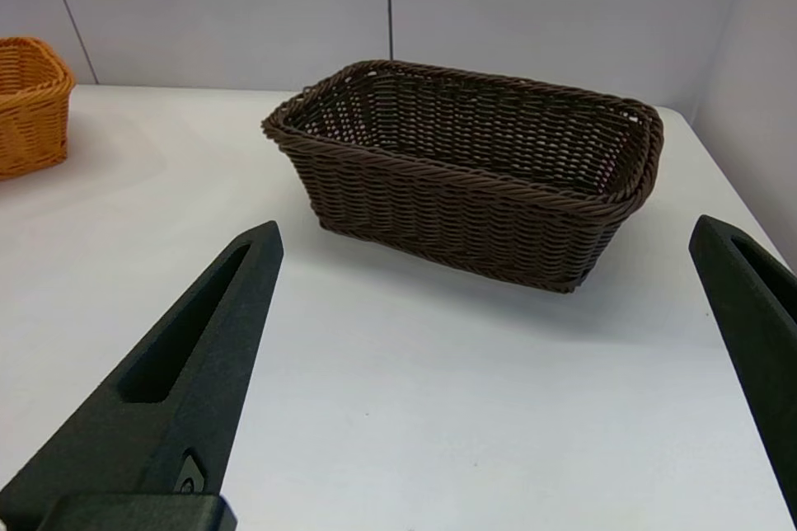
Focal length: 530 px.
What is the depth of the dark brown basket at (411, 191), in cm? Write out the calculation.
Real size ≈ 26.6 cm
Edges: (263, 128), (641, 205)
Size in the image = √((641 − 263)² + (205 − 128)²) = 386 px
Distance from the camera = focal length × real size ÷ size in the image = 530 × 26.6 ÷ 386 = 36.5 cm
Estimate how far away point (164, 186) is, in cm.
50.3
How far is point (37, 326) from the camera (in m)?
0.357
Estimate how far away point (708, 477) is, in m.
0.275
